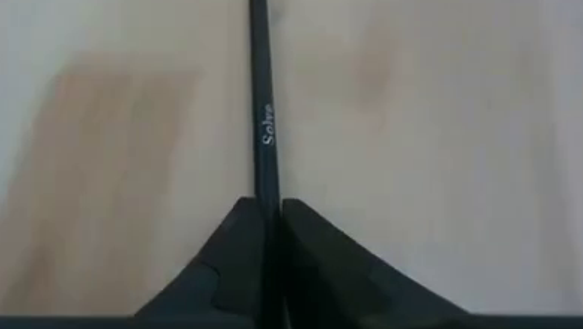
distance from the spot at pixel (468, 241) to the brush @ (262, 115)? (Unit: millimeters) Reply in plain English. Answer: About 50 millimetres, straight-line.
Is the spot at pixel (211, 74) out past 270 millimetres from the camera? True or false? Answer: False.
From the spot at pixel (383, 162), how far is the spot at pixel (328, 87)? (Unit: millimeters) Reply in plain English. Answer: About 22 millimetres apart.
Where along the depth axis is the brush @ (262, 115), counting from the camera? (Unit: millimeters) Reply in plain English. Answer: Roughly 109 millimetres.
